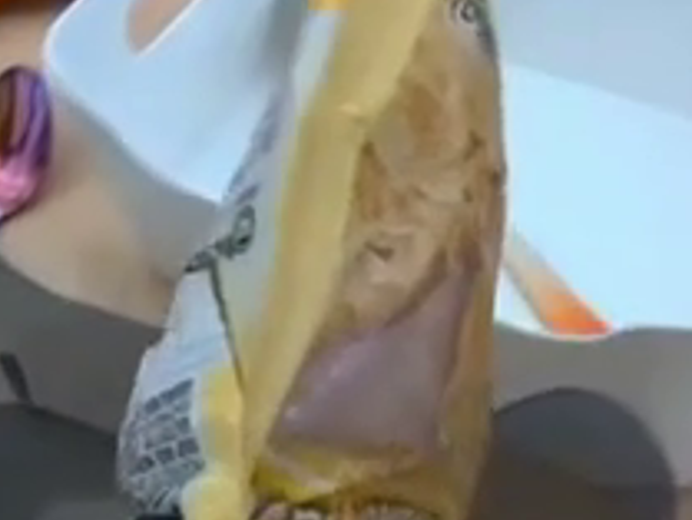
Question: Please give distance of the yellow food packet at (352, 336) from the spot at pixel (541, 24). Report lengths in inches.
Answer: approximately 10.5 inches

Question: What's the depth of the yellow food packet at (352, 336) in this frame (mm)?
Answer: approximately 104 millimetres

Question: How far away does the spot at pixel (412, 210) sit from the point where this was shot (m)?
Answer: approximately 0.108 metres

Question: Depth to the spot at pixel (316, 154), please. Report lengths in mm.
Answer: approximately 105 millimetres

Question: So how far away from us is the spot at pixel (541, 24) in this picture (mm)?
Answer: approximately 354 millimetres

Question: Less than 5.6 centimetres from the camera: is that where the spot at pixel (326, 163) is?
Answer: nope

